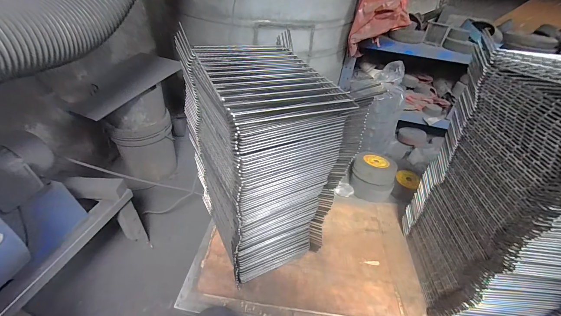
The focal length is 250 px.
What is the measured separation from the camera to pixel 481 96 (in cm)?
48.6

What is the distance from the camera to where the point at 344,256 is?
691mm

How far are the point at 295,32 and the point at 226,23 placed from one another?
356 millimetres

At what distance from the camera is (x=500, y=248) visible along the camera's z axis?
42.5cm

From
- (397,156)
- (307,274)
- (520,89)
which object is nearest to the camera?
(520,89)

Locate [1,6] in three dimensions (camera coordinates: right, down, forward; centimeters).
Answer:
(-59.4, -32.2, 53.9)

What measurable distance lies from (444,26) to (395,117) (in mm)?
606

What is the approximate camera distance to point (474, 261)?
488mm

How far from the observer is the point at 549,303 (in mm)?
509

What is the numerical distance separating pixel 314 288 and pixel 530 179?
1.549ft

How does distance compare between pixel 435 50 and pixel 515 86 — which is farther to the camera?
pixel 435 50

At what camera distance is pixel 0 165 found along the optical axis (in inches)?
26.77

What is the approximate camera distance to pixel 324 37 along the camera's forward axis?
1.425m

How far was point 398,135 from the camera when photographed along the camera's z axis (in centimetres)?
191.2

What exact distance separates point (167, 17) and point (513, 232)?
219.8cm

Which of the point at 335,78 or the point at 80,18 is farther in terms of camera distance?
the point at 335,78

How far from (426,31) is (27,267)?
2.141 meters

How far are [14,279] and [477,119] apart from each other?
3.783 ft

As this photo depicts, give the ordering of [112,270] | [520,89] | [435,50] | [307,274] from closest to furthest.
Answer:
[520,89] → [307,274] → [112,270] → [435,50]

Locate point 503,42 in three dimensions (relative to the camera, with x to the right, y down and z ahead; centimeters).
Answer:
(131.0, -67.6, 148.5)

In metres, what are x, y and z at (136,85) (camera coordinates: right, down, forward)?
(-0.753, -0.378, 1.325)

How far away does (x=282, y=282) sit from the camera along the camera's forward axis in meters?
0.622
